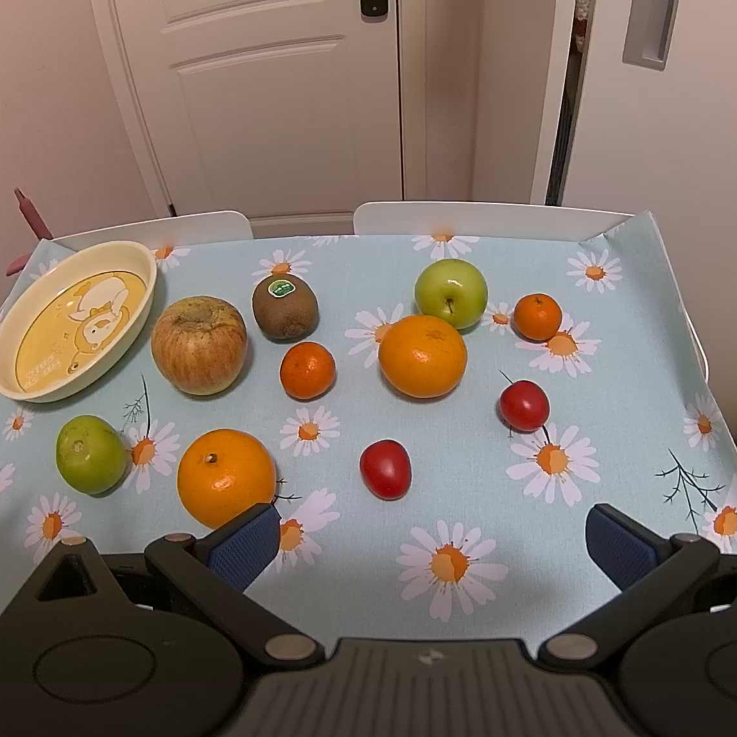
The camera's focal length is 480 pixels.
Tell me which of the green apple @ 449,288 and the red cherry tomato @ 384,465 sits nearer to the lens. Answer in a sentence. The red cherry tomato is nearer.
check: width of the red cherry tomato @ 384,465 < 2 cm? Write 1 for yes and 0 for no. 0
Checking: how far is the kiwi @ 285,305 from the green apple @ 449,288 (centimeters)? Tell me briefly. Looks like 12.2 cm.
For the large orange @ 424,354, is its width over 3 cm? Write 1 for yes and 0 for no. 1
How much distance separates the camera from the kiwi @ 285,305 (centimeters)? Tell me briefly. Somewhere near 34.2 cm.
